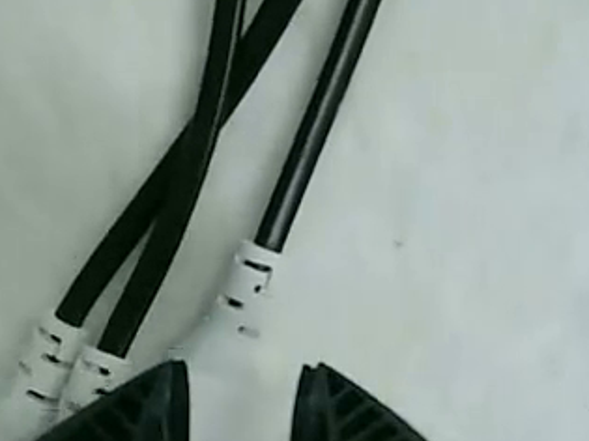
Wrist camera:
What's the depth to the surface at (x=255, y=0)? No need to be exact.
roughly 142 mm
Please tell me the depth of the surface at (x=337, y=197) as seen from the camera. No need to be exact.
roughly 147 mm
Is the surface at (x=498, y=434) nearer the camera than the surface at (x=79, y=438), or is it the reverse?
the surface at (x=79, y=438)
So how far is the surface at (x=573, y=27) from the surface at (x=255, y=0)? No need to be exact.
roughly 50 mm
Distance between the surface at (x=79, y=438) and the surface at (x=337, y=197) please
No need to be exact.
roughly 62 mm
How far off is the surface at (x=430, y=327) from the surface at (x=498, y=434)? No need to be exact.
roughly 23 mm
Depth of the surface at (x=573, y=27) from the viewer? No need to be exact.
roughly 140 mm
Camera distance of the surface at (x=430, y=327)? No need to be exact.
roughly 151 mm
